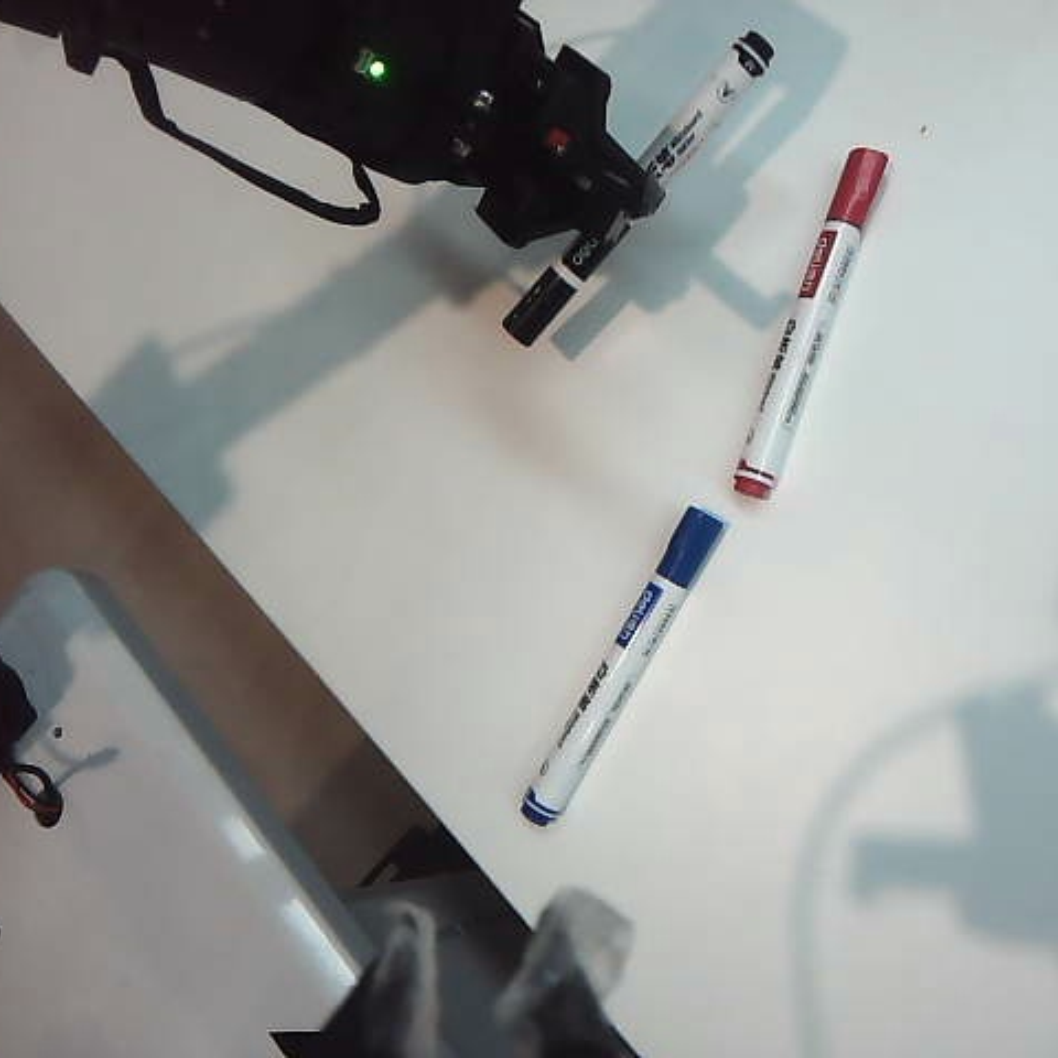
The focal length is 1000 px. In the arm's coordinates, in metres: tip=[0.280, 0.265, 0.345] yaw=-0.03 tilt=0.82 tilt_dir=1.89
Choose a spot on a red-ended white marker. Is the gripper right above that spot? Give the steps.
Red-ended white marker: pixel (827, 270)
Spot straight below the gripper: (846, 784)
Offset right in the picture ≈ 0.002 m
Offset up in the picture ≈ 0.198 m
Picture right, in the arm's axes = (cos(yaw), sin(yaw)) = (cos(-0.03), sin(-0.03)) = (1.000, -0.030)
Picture up, in the arm's axes = (-sin(yaw), cos(yaw)) = (0.030, 1.000)
Move = offset right · picture right + offset up · picture up = 0.002 · (1.000, -0.030) + 0.198 · (0.030, 1.000) = (0.008, 0.198) m
Target = tip + move = (0.280, 0.265) + (0.008, 0.198) = (0.288, 0.463) m
Distance to move = √(0.008² + 0.198²) = 0.198 m
Lined up (within 0.02 m)? 0.198 ≥ 0.02, so no
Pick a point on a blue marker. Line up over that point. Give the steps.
Blue marker: pixel (622, 666)
Spot straight below the gripper: (846, 784)
Offset right in the picture ≈ -0.084 m
Offset up in the picture ≈ 0.043 m
Picture right, in the arm's axes = (cos(yaw), sin(yaw)) = (cos(-0.03), sin(-0.03)) = (1.000, -0.030)
Picture up, in the arm's axes = (-sin(yaw), cos(yaw)) = (0.030, 1.000)
Move = offset right · picture right + offset up · picture up = -0.084 · (1.000, -0.030) + 0.043 · (0.030, 1.000) = (-0.083, 0.046) m
Target = tip + move = (0.280, 0.265) + (-0.083, 0.046) = (0.197, 0.311) m
Distance to move = √((-0.083)² + 0.046²) = 0.095 m
Lined up already (within 0.02 m)? 0.095 ≥ 0.02, so no
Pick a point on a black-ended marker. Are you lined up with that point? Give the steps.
Black-ended marker: pixel (682, 137)
Spot straight below the gripper: (846, 784)
Offset right in the picture ≈ -0.045 m
Offset up in the picture ≈ 0.239 m
Picture right, in the arm's axes = (cos(yaw), sin(yaw)) = (cos(-0.03), sin(-0.03)) = (1.000, -0.030)
Picture up, in the arm's axes = (-sin(yaw), cos(yaw)) = (0.030, 1.000)
Move = offset right · picture right + offset up · picture up = -0.045 · (1.000, -0.030) + 0.239 · (0.030, 1.000) = (-0.038, 0.240) m
Target = tip + move = (0.280, 0.265) + (-0.038, 0.240) = (0.242, 0.505) m
Distance to move = √((-0.038)² + 0.240²) = 0.243 m
Lined up (within 0.02 m)? 0.243 ≥ 0.02, so no
